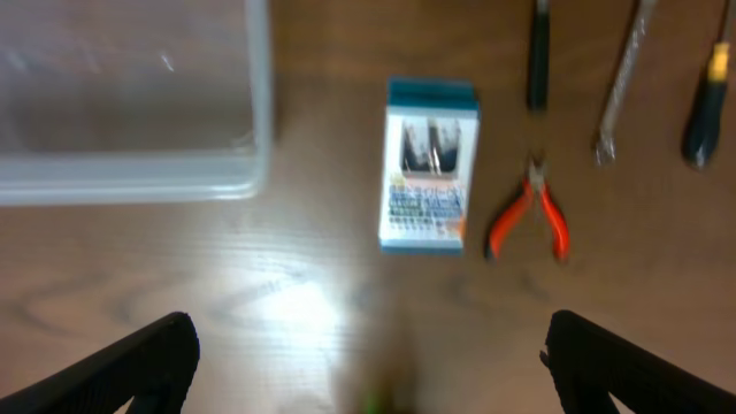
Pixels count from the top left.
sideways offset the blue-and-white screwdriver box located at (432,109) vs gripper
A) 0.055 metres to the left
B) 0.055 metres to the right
B
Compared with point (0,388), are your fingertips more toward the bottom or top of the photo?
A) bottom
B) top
B
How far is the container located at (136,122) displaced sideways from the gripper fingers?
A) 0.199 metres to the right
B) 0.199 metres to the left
B
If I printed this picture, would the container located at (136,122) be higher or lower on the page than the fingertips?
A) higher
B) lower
A
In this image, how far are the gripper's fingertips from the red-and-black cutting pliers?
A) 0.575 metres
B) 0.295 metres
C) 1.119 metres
B
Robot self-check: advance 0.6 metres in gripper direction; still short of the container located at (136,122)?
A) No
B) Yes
A
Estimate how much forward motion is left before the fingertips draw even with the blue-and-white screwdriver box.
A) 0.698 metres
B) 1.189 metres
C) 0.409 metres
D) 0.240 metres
D
